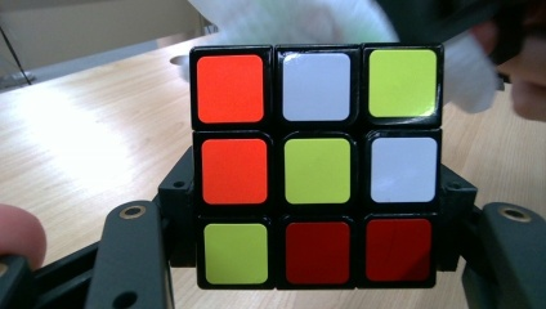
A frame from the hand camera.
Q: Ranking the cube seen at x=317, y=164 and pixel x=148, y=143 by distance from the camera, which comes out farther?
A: Pixel x=148, y=143
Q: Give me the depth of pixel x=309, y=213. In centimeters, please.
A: Roughly 7.0 centimeters
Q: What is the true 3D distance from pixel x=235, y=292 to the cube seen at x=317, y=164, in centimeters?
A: Roughly 13.6 centimeters
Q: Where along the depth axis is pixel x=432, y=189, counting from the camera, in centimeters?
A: Roughly 6.8 centimeters
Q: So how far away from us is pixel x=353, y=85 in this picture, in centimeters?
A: Roughly 6.5 centimeters
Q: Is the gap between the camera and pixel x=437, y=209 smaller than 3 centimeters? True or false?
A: False
